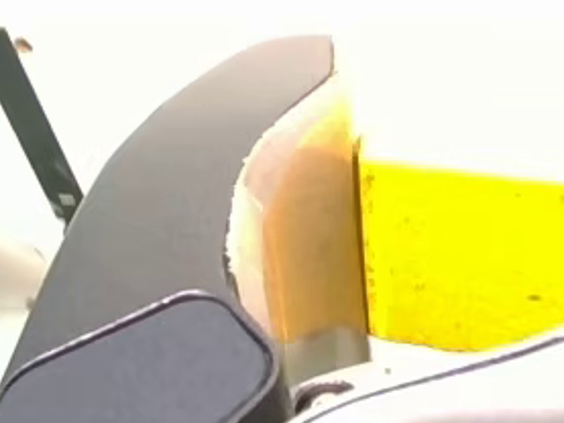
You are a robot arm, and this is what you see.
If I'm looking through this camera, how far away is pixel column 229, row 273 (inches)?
3.1 inches

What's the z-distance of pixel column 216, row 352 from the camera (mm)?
71 millimetres

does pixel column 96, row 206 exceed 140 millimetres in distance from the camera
no

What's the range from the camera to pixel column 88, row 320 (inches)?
3.0 inches

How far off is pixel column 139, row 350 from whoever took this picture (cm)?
7.3 centimetres

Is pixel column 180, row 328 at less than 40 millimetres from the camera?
no

